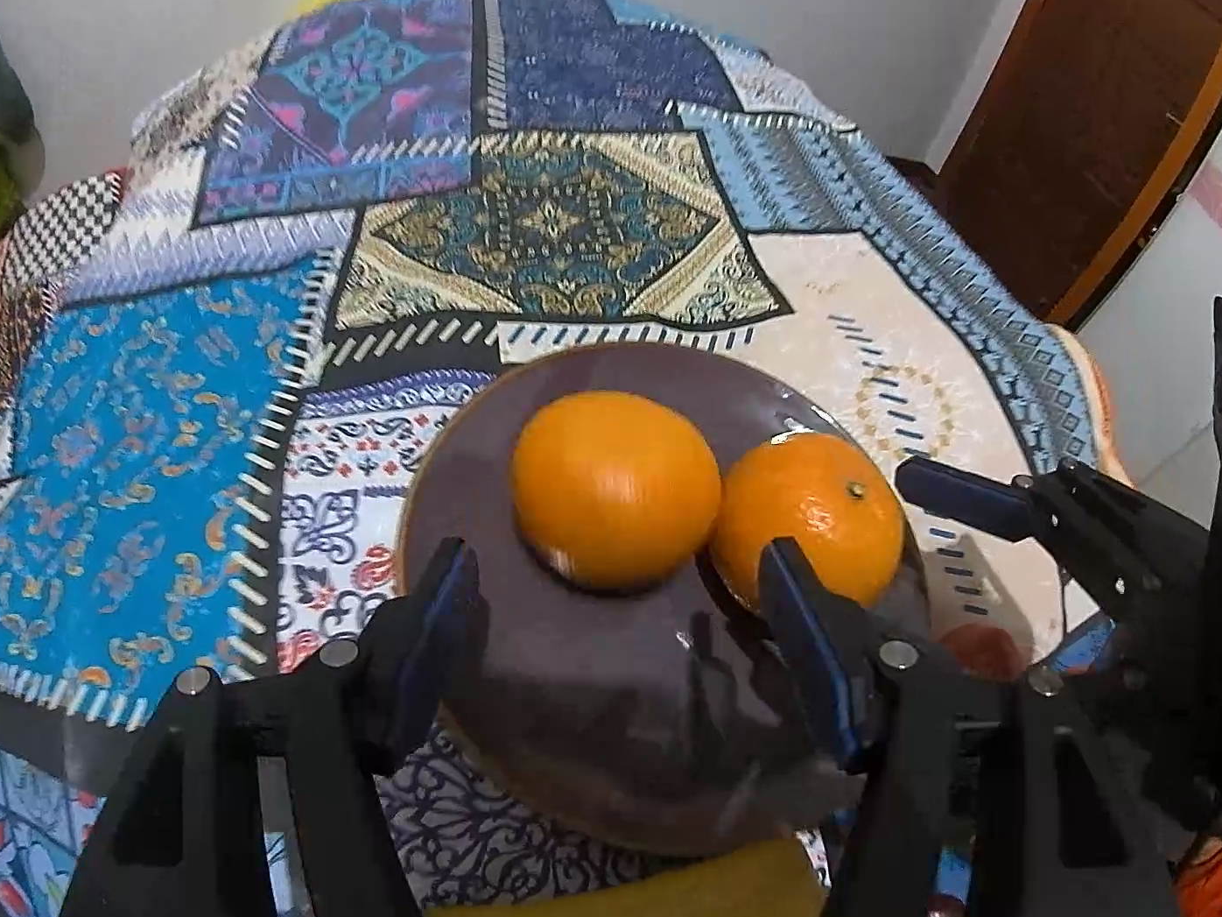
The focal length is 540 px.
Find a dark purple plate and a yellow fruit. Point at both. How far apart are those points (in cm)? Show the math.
Dark purple plate: at (642, 719), depth ≈ 14.7 cm
Yellow fruit: at (617, 482), depth ≈ 14.4 cm
Offset in the image plane ≈ 7.7 cm
Depth offset = 14.7 − 14.4 = 0.3 cm
Total distance = √(offset in the image plane² + depth offset²) = √(7.7² + 0.3²) = 7.7 cm
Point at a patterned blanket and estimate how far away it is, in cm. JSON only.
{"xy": [189, 391], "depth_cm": 19.2}
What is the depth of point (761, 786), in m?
0.135
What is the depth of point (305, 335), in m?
0.224
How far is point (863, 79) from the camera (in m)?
1.444
